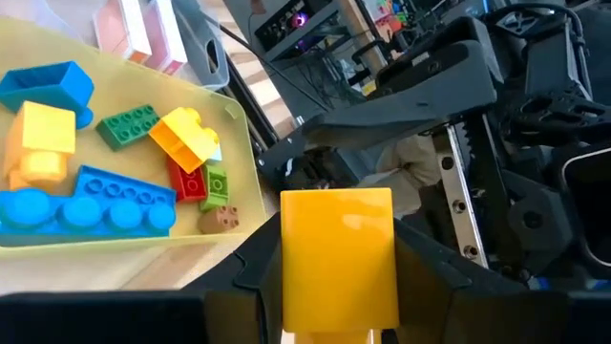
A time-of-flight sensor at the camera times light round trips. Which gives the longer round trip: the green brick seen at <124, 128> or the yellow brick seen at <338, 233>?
The green brick

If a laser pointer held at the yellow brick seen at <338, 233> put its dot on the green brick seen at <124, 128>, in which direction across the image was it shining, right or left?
Left

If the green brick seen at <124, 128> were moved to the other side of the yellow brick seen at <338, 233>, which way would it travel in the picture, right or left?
Right

